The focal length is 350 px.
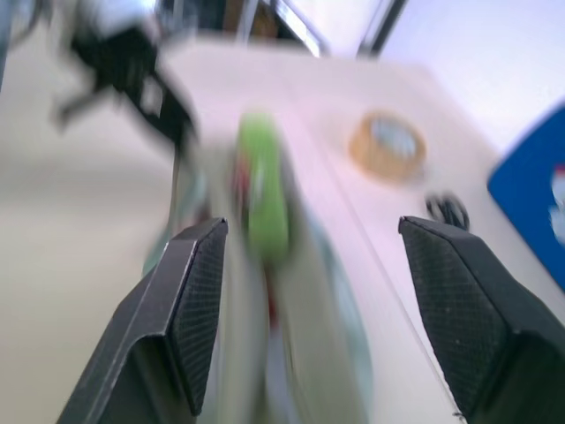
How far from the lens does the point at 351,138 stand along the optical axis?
505 mm

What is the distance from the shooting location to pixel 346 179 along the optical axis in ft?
1.54

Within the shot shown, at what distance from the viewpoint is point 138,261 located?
0.31 m

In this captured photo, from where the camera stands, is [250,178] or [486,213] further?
[486,213]

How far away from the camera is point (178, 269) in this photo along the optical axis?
69mm

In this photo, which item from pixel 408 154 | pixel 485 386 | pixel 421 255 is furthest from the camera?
pixel 408 154

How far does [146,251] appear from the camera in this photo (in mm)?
313

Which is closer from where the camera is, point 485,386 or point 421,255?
point 485,386

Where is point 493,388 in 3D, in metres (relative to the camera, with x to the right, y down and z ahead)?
(0.040, 0.032, 0.063)

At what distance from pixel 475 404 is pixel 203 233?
67 millimetres

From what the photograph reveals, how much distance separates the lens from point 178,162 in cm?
27.0

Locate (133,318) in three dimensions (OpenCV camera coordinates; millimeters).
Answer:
(-25, 19, 61)

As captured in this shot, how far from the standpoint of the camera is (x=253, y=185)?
217mm

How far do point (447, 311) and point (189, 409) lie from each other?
0.191 ft

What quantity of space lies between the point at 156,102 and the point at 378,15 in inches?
43.32

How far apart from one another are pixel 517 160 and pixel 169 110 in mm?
479

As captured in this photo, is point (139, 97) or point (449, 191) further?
point (449, 191)

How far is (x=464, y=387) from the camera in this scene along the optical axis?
6.9 centimetres

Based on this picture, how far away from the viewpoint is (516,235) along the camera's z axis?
0.49 metres

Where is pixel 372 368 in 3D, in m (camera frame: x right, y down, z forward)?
(0.085, 0.141, 0.309)

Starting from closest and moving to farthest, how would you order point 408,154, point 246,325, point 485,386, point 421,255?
1. point 485,386
2. point 421,255
3. point 246,325
4. point 408,154

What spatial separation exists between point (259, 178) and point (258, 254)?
4.8cm

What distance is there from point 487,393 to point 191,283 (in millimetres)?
60
